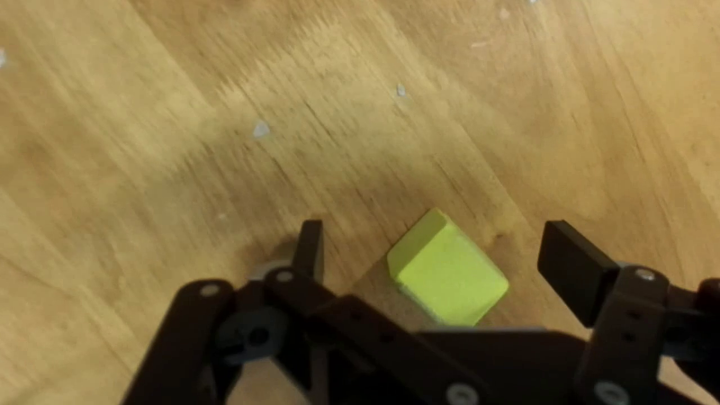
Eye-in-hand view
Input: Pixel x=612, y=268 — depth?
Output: 12.4cm
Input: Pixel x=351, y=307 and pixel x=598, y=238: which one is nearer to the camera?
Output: pixel x=351, y=307
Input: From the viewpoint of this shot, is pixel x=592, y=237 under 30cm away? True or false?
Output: true
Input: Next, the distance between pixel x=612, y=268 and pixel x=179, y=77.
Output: 16.2cm
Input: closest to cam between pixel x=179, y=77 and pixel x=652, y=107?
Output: pixel x=179, y=77
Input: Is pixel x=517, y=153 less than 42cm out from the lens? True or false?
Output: true
